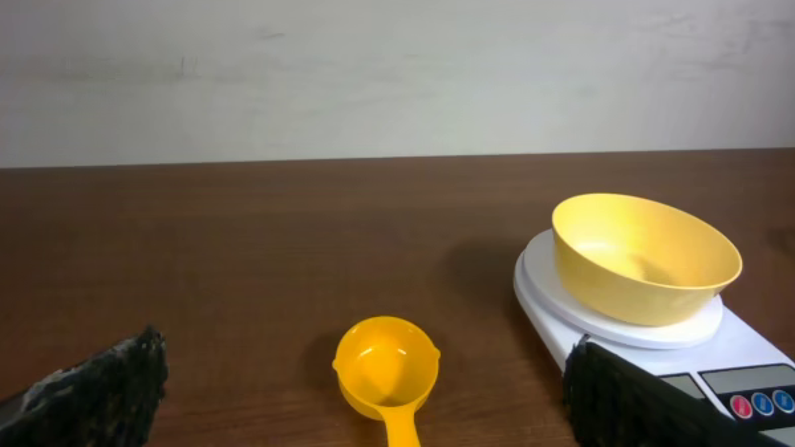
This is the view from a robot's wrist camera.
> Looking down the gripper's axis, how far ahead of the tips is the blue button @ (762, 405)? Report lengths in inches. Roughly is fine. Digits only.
4
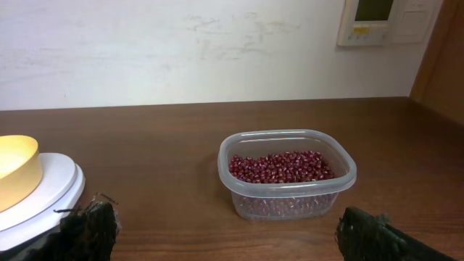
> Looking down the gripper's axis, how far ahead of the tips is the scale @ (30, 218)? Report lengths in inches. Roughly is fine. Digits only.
5
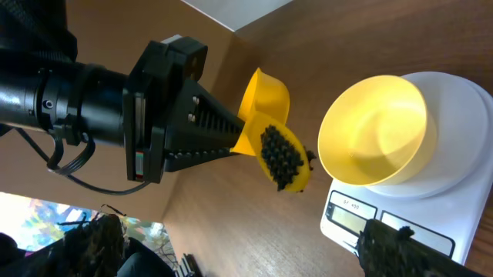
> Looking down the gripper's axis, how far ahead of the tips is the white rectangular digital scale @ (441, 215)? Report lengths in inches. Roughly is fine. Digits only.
4
